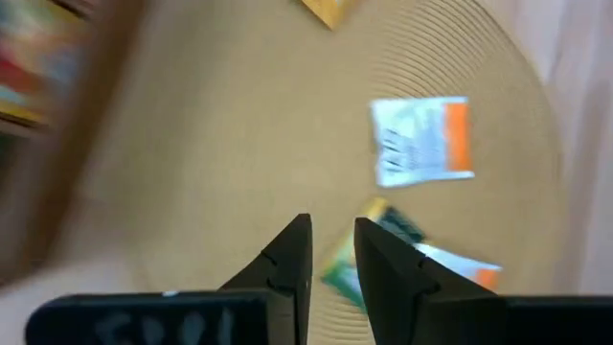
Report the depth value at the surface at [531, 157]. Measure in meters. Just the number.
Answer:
0.271
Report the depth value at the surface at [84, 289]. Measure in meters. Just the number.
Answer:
0.199
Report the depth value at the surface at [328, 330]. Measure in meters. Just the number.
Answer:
0.233
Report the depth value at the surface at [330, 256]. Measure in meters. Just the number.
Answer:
0.233
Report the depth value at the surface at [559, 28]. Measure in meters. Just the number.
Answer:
0.279
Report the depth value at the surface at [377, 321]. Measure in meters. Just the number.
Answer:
0.083
